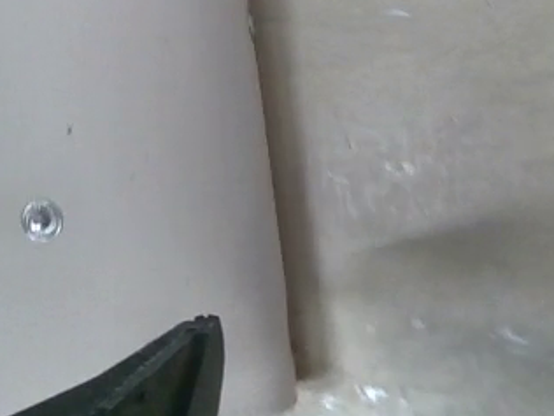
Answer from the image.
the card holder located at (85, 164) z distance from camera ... 169 mm
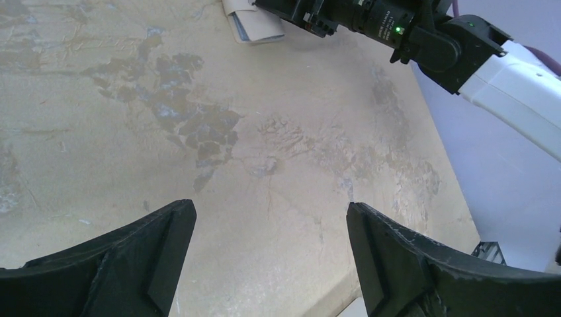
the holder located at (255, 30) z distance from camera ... 402 mm
